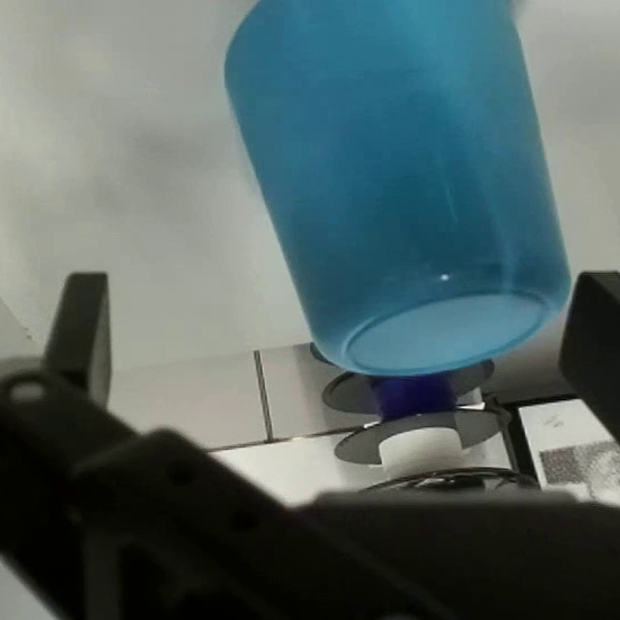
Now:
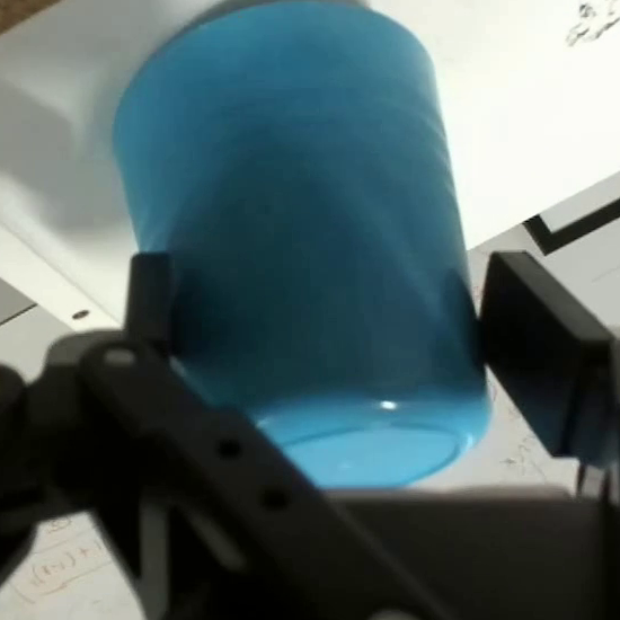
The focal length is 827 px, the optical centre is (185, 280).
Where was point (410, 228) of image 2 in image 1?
moved
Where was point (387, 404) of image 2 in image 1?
moved
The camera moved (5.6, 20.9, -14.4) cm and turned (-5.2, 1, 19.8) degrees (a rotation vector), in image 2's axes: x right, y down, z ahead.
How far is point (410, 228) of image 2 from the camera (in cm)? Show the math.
Same point in image 1: it moved, so can't triangulate
Estimated depth ≈ 15.5 cm
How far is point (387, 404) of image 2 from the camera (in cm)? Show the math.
Same point in image 1: it moved, so can't triangulate
Estimated depth ≈ 13.8 cm
